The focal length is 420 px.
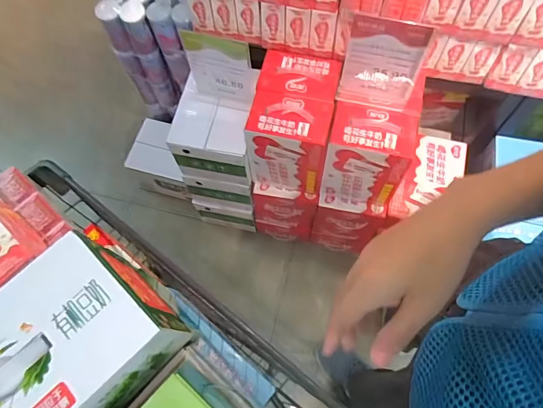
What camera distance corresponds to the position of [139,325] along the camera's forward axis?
43.0cm

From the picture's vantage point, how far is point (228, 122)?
1.014m

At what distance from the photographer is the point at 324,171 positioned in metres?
1.014

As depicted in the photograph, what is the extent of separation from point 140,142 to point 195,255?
0.421 m

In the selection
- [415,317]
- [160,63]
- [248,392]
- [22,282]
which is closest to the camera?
[415,317]

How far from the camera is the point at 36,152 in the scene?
1.600 m

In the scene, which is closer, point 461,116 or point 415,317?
point 415,317

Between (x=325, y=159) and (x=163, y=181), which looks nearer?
(x=325, y=159)

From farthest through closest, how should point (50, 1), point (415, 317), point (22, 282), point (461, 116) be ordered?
point (50, 1), point (461, 116), point (22, 282), point (415, 317)

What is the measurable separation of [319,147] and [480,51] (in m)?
0.386

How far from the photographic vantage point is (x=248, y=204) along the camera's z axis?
129.0cm

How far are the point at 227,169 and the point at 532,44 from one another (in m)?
0.705

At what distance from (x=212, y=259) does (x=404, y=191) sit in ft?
2.115

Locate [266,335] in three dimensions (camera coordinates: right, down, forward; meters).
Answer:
(-0.015, 0.422, 1.336)

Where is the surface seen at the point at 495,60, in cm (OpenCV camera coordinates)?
(47.4, -30.4, 87.7)

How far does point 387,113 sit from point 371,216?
325 millimetres

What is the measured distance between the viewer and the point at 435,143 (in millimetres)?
1193

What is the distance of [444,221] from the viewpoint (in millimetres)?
326

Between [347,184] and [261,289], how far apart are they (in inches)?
20.06

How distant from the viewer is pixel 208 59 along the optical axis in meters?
0.917

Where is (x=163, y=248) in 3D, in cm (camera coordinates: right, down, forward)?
(-35.0, 14.3, 134.2)

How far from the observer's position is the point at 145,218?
4.652 feet

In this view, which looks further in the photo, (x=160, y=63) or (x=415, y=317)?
(x=160, y=63)
